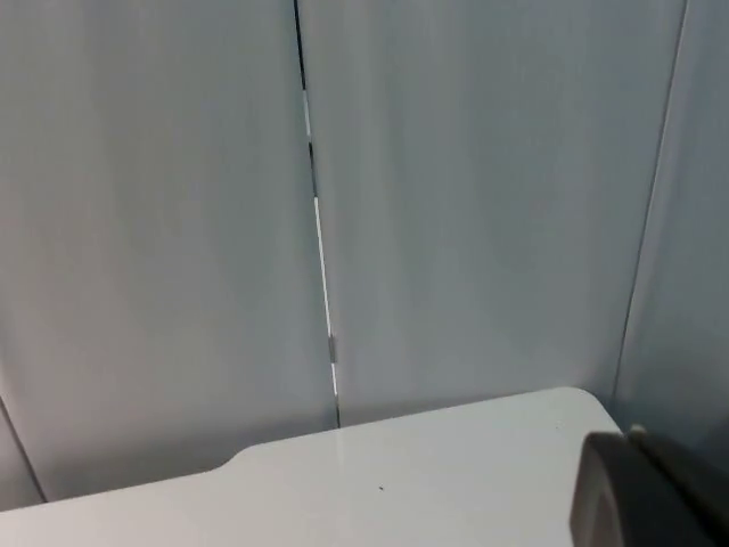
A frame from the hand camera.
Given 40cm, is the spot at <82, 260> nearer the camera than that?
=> no
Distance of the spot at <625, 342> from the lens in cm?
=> 95.0cm
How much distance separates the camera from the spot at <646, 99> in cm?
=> 76.1cm
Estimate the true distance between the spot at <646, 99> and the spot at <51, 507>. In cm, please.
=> 84.2cm
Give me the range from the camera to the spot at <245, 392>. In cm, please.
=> 90.8cm
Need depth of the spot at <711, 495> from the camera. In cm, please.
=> 9.7cm
